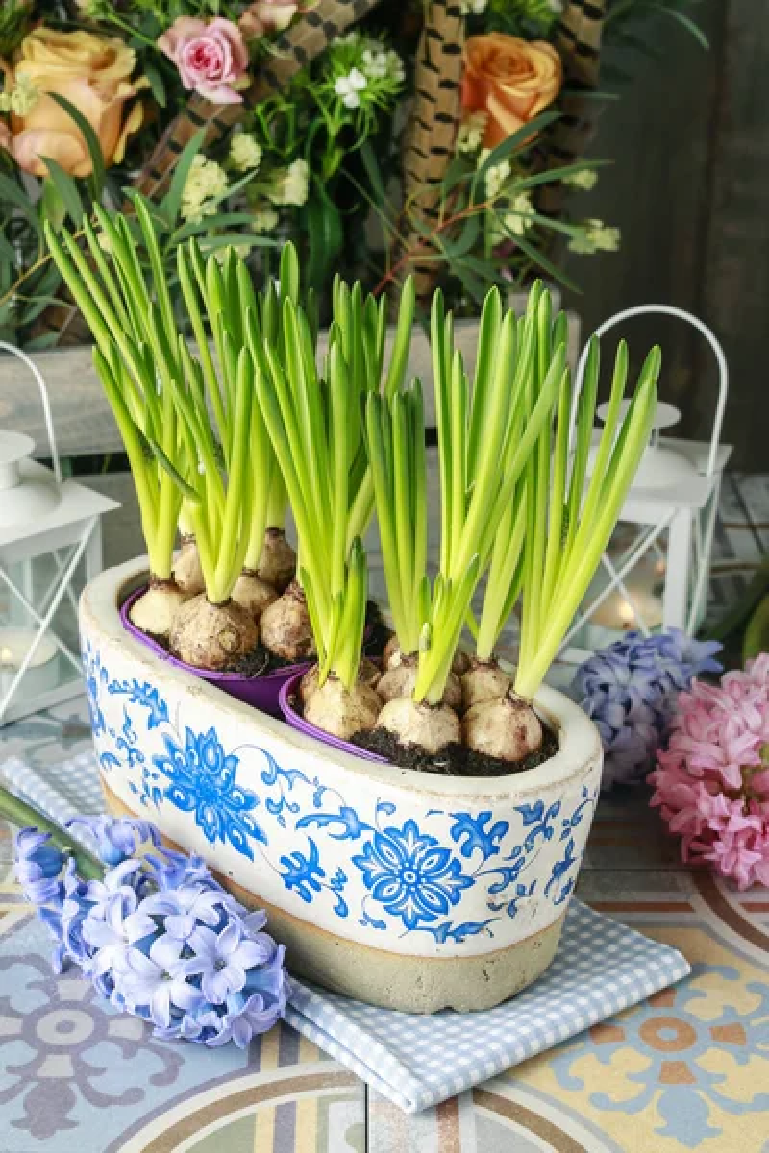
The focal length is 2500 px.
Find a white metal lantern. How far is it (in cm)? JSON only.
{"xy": [658, 523], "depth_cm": 144.4}
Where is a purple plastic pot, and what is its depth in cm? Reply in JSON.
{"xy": [223, 681], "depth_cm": 118.4}
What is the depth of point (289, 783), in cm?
111.8
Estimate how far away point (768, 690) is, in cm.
131.1
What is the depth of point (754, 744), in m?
1.255
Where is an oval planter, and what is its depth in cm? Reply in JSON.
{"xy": [347, 827], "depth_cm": 110.4}
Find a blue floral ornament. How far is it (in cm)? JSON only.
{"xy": [158, 934], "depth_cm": 111.4}
